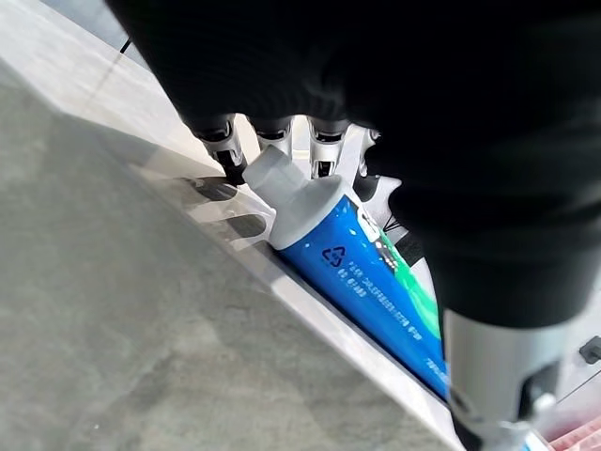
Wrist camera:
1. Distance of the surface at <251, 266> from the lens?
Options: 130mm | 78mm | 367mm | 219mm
130mm
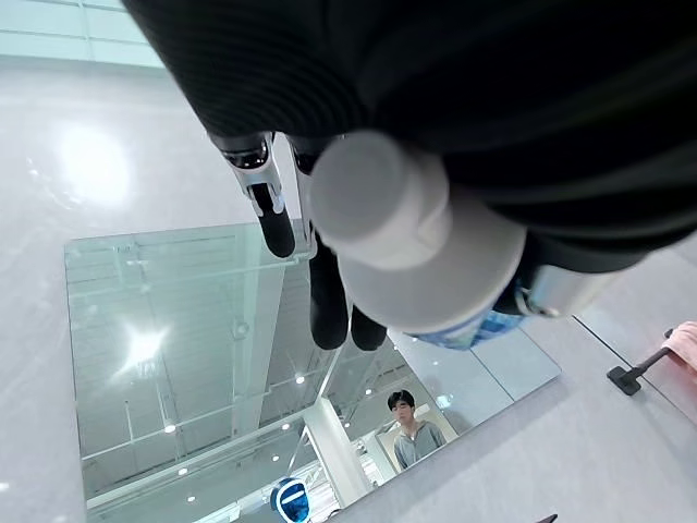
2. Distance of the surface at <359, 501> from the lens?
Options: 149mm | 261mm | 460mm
460mm
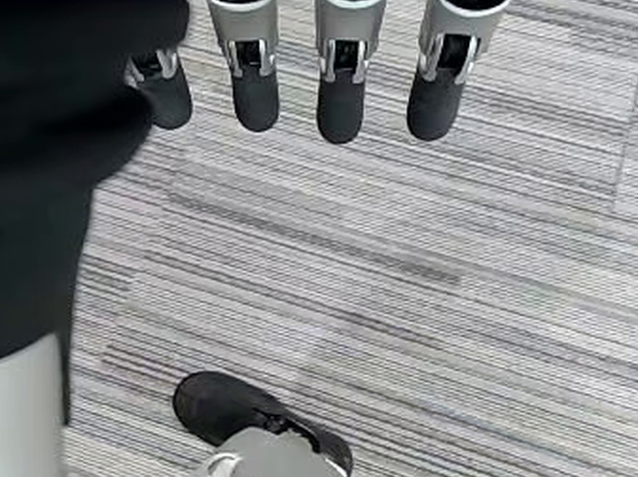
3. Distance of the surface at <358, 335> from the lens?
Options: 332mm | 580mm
580mm
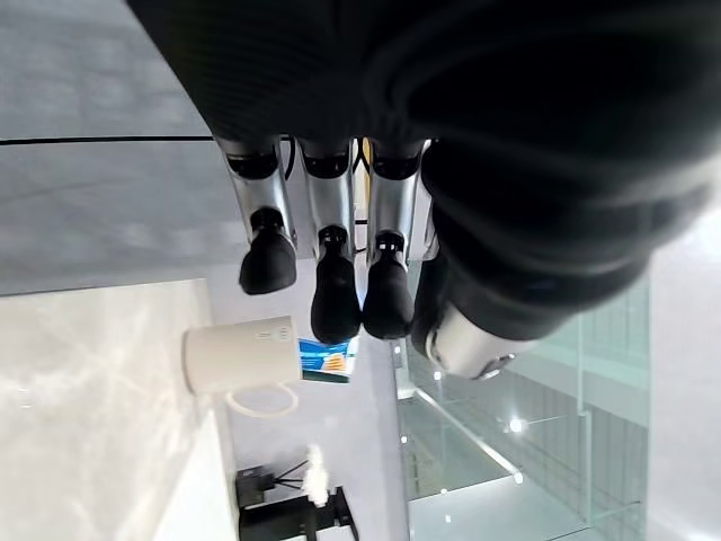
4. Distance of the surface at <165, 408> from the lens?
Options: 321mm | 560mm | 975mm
321mm
